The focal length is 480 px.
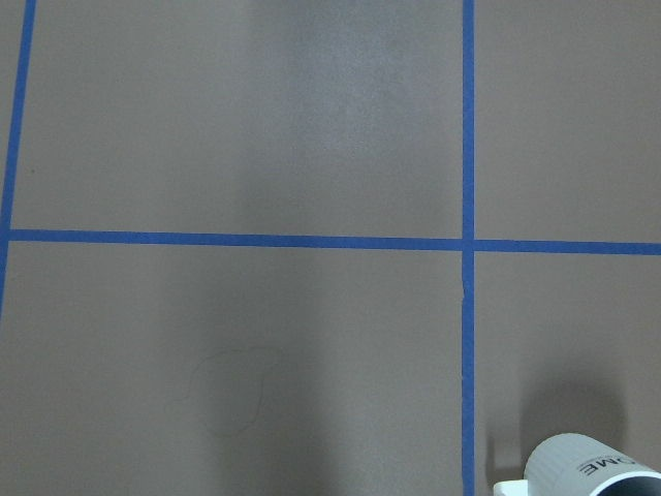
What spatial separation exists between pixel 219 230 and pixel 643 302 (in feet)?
1.172

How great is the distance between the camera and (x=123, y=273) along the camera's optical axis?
40.8 centimetres

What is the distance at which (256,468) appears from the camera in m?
0.387

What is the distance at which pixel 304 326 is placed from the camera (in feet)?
1.305

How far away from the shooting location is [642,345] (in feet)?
1.269

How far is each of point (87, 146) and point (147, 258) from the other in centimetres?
11.5

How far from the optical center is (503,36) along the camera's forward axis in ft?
1.371

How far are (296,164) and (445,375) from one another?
216 millimetres

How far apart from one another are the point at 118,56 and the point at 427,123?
28.2cm

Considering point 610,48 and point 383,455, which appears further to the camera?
point 610,48

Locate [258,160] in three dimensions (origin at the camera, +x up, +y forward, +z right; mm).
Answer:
(74, 414, -63)

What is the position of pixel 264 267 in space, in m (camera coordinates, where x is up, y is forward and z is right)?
(-0.017, 0.404, -0.057)

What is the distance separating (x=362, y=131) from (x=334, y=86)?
4.8 centimetres

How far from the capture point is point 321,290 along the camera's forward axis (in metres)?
0.400

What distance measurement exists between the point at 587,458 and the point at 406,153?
0.264 m

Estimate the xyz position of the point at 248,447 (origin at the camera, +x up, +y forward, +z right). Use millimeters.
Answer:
(-164, 389, -68)

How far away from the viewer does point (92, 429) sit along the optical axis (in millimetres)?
395

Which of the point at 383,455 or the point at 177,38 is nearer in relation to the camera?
the point at 383,455

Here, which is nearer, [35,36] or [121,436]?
[121,436]

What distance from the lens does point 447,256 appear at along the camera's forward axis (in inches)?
15.73

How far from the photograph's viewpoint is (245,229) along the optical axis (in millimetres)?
408
